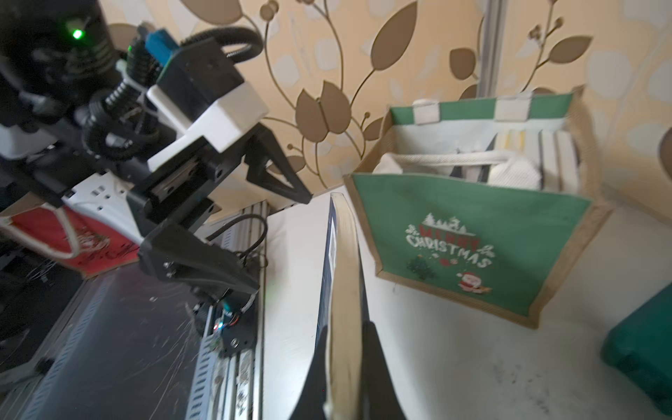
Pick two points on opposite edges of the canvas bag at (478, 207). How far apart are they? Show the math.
True size ~ 30.4 cm
Opposite edges: (472, 99), (484, 310)
Size in the image = sqrt((484 - 472)**2 + (310 - 99)**2) = 211 px
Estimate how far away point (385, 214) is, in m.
0.341
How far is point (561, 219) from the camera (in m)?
0.217
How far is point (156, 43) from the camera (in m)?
0.119
